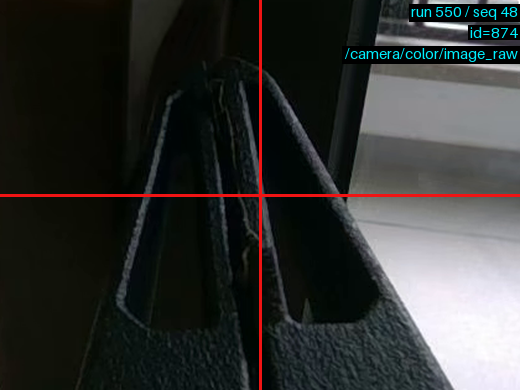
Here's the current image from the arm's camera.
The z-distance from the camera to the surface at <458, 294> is 5.9 ft.
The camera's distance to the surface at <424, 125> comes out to 6.9 ft.
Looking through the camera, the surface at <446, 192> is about 6.7 ft away.
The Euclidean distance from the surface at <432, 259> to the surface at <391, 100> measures 1.4 ft.
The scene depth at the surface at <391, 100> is 6.9 ft.
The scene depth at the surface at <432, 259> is 6.1 ft.
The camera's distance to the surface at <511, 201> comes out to 6.8 ft.
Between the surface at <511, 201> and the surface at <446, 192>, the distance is 0.5 ft.
